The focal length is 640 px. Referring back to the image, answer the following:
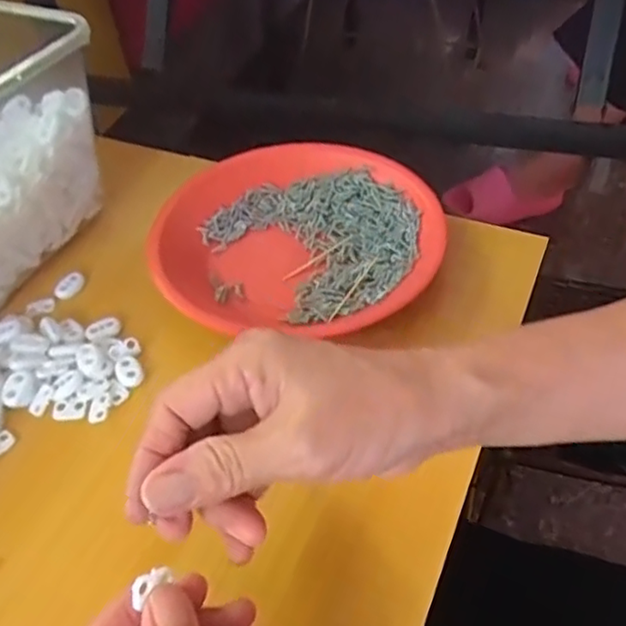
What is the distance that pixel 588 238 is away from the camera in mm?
1157

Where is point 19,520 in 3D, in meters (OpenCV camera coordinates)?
(-0.151, 0.107, 0.328)

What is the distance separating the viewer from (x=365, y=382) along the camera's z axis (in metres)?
0.25

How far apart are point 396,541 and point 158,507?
0.413ft

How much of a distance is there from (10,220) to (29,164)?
39mm

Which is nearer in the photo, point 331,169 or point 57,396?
point 57,396

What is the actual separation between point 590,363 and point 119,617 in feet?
0.71

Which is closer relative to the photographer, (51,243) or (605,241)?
(51,243)

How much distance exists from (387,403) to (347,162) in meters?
0.28

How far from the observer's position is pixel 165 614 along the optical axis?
0.758 feet

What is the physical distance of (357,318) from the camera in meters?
0.39

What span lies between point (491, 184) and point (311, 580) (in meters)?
1.10

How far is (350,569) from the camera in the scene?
30.0cm

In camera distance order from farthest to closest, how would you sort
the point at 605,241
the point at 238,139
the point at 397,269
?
the point at 605,241, the point at 238,139, the point at 397,269

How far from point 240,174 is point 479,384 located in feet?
0.99

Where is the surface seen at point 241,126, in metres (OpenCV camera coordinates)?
(-0.086, -0.224, 0.765)

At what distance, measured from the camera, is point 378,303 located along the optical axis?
389 mm

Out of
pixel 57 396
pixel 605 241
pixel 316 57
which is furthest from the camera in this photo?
pixel 316 57

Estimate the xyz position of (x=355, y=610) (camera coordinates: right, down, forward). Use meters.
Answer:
(0.020, 0.138, 0.294)

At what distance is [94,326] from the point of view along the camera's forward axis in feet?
1.34

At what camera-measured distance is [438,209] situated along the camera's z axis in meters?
0.43

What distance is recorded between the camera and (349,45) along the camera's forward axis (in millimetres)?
1689
